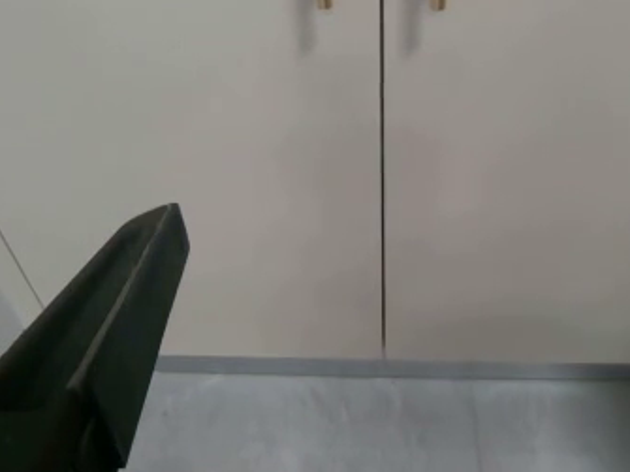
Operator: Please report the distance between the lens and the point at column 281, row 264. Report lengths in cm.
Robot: 64.2 cm
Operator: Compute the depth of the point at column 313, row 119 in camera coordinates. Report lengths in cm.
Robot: 52.1 cm
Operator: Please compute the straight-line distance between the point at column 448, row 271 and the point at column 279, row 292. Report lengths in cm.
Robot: 18.4 cm
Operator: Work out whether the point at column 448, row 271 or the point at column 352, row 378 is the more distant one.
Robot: the point at column 352, row 378
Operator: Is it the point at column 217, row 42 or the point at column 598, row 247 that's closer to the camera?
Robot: the point at column 217, row 42
